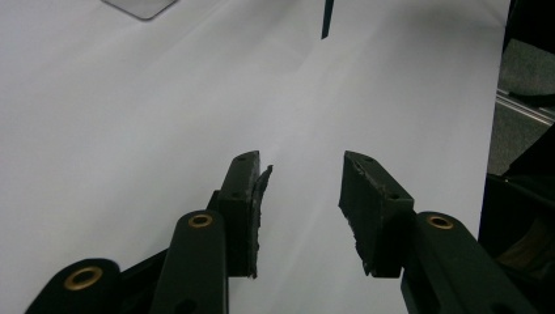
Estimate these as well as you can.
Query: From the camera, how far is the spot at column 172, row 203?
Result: 7.2 in
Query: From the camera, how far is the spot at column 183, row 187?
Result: 7.4 in
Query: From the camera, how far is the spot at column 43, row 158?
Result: 7.3 in
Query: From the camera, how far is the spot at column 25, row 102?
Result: 8.1 in
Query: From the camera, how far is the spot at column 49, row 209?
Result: 6.7 in
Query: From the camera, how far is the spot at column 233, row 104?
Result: 8.8 in
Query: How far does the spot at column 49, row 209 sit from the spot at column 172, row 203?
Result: 2.8 in
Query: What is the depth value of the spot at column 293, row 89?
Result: 9.4 in
